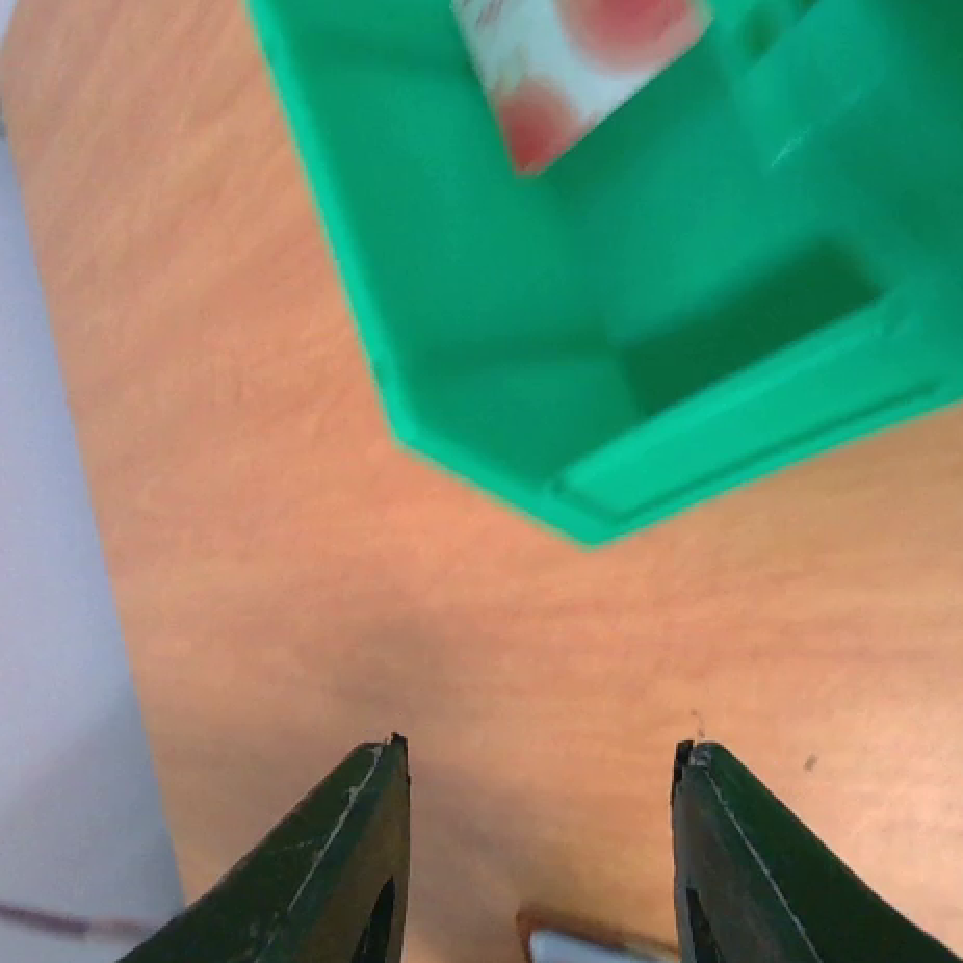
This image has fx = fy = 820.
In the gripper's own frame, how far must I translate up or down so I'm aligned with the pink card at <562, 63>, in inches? Up 3 inches.
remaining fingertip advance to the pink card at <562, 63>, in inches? 7 inches.
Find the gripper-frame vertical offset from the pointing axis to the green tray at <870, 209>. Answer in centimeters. Up 6 centimeters.
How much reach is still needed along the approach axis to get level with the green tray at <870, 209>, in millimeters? 56 millimeters.
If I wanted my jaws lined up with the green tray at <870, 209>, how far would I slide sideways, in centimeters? Right 5 centimeters.
